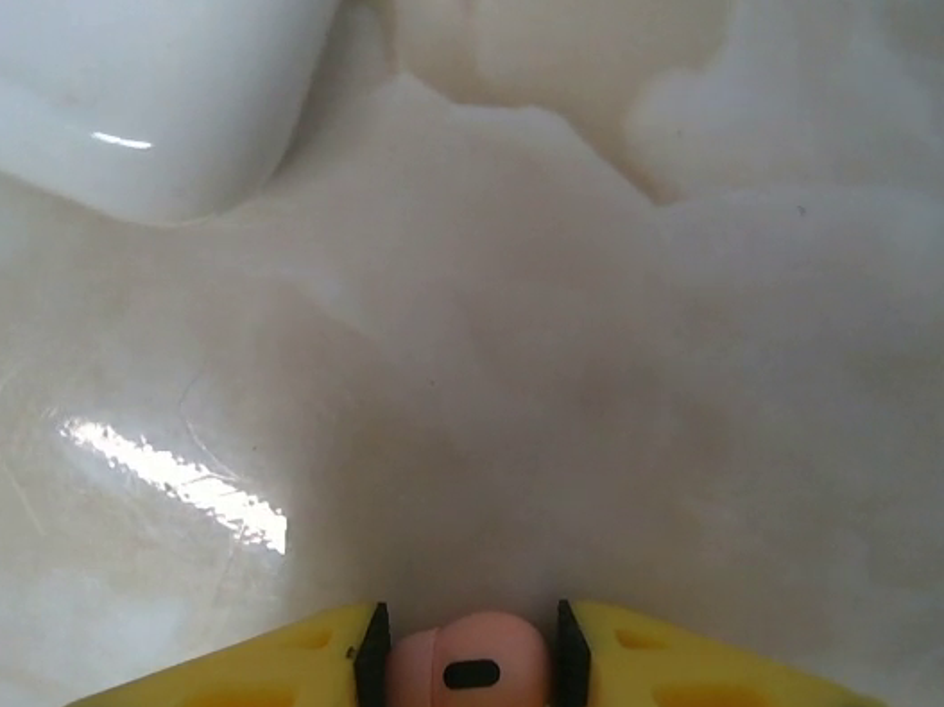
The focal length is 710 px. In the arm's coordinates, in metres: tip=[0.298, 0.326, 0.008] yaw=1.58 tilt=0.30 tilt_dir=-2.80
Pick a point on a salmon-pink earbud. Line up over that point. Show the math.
Salmon-pink earbud: at (468, 679)
Going straight down, the gripper lands at: (476, 638)
Error right in the image ≈ 0.000 m
Error up in the image ≈ 0.000 m
Image right, in the arm's axes = (cos(yaw), sin(yaw)) = (cos(1.58), sin(1.58)) = (-0.009, 1.000)
Image up, in the arm's axes = (-sin(yaw), cos(yaw)) = (-1.000, -0.009)
Move = error right × image right + error up × image up = 0.000 × (-0.009, 1.000) + 0.000 × (-1.000, -0.009) = (0.000, 0.000) m
New position = tip + move = (0.298, 0.326) + (0.000, 0.000) = (0.298, 0.326) m
Distance to move = √(0.000² + 0.000²) = 0.000 m
Lined up before moving (within 0.02 m)? 0.000 < 0.02, so yes
